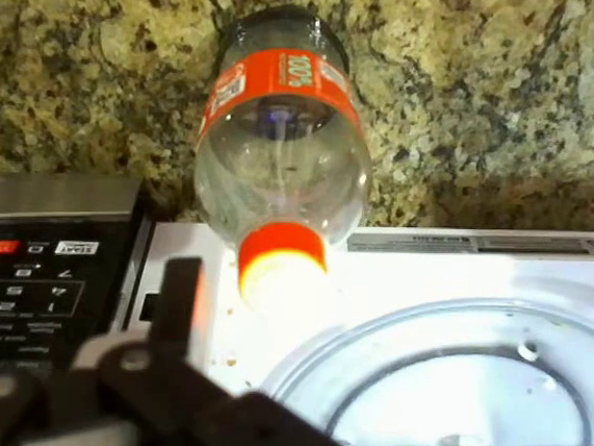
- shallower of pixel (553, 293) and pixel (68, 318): Pixel (68, 318).
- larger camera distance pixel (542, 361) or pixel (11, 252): Pixel (542, 361).
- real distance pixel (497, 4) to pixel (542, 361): 214 millimetres.
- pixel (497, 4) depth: 420 millimetres.
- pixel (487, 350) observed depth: 468 millimetres.
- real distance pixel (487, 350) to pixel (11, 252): 280 millimetres.
